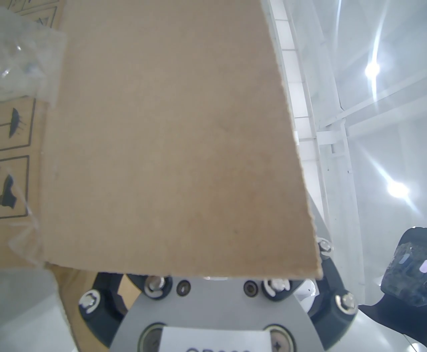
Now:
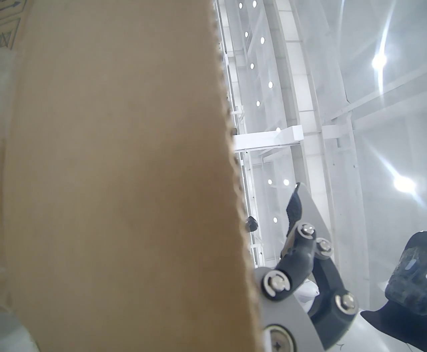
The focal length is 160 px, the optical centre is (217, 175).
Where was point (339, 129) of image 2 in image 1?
[333, 135]
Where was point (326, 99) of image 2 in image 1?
[321, 106]
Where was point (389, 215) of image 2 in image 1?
[383, 220]
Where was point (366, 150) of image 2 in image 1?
[360, 156]
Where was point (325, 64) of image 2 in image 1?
[320, 73]
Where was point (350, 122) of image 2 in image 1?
[344, 128]
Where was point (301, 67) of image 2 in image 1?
[297, 74]
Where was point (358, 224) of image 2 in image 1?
[353, 228]
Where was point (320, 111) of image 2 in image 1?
[315, 118]
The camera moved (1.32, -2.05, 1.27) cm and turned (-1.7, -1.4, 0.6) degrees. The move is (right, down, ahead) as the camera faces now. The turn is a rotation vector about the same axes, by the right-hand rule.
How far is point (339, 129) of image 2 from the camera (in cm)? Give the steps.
In image 1: (333, 135)
Lens distortion: small
Corrected for the turn = (333, 135) rotated by (1.7, 1.4, -0.6) degrees = (340, 128)
Shift in x = 340 - 339 = 1 px, too small to triangulate
Depth by eye ≈ 438.4 cm
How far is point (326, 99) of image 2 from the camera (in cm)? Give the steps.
In image 1: (321, 106)
Lens distortion: small
Corrected for the turn = (321, 106) rotated by (1.7, 1.4, -0.6) degrees = (327, 98)
Shift in x = 327 - 326 = 1 px, too small to triangulate
Depth by eye ≈ 449.9 cm
